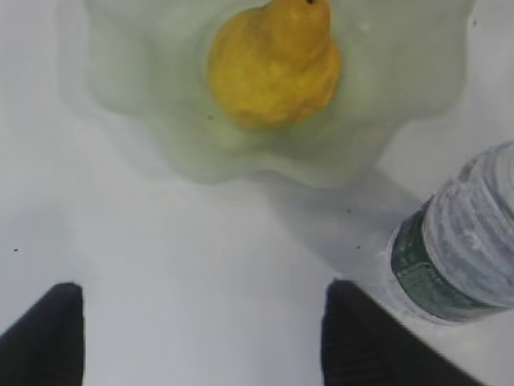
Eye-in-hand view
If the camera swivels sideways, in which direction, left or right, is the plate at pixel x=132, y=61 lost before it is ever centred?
Right.

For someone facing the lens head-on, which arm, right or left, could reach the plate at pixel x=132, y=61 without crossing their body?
Right.

